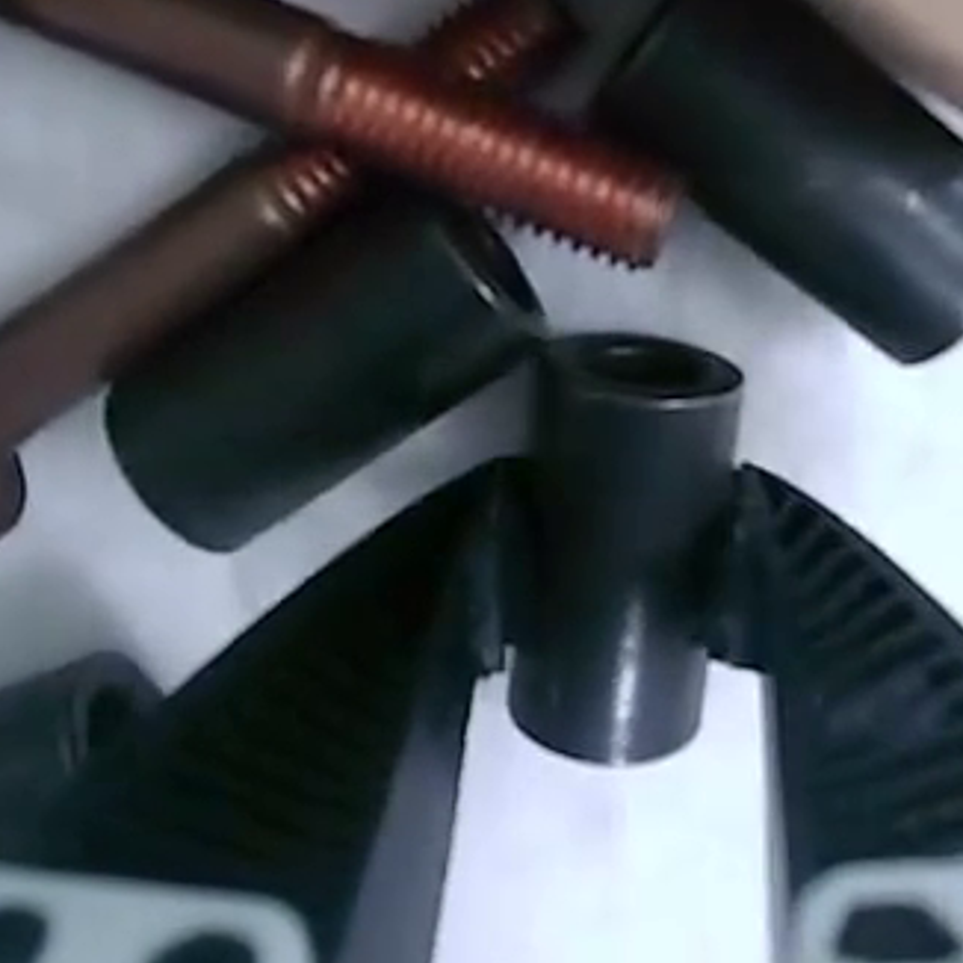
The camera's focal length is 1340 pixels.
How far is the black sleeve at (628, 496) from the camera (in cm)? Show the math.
Real span ~ 3.8 cm
Edge pixels: (601, 764), (645, 335)
Span in the image = sqrt((645 - 601)**2 + (764 - 335)**2) = 431 px
Distance from the camera = focal length * real span / span in the image = 1340 * 3.8 / 431 = 11.8 cm
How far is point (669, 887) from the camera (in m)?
0.14
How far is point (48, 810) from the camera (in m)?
0.08
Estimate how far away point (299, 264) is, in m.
0.11
